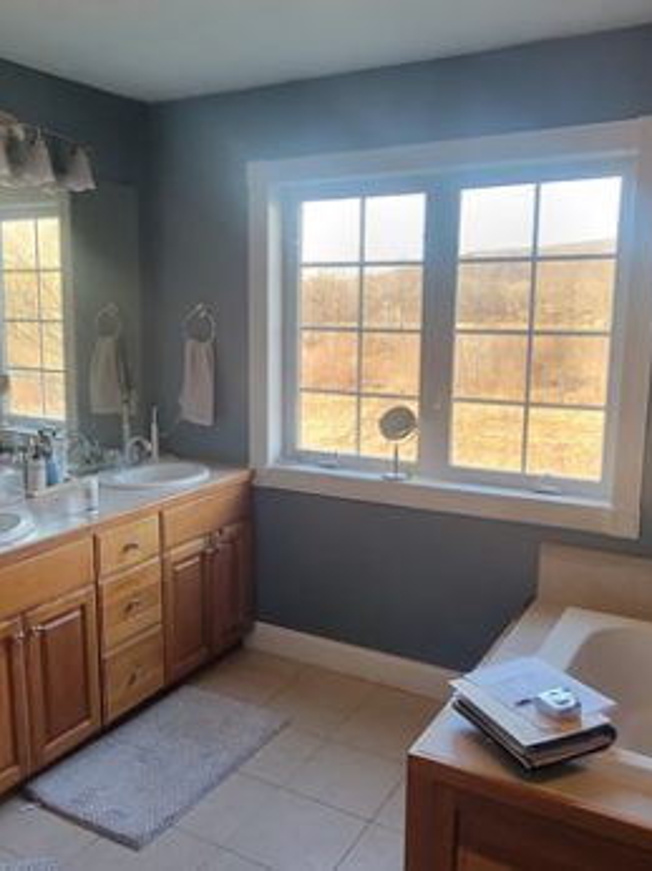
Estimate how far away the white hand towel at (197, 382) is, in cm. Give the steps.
Edge pixels: (196, 339), (196, 425)
Real size ≈ 36.8 cm
Apparent size = 425 - 339 = 86 px
Focal length ≈ 800 px
Depth = focal length * real size / apparent size = 800 * 36.8 / 86 = 342.3 cm
